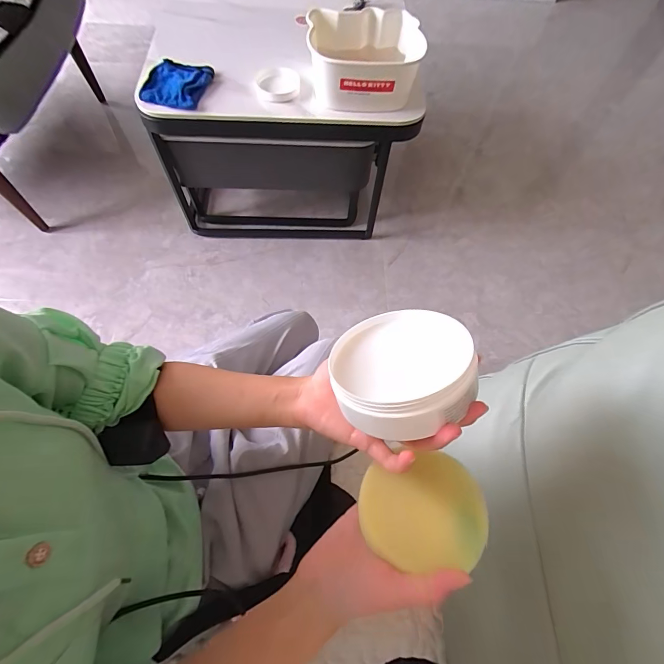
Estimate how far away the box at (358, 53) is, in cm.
84.9
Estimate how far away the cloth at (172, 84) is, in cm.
83.8
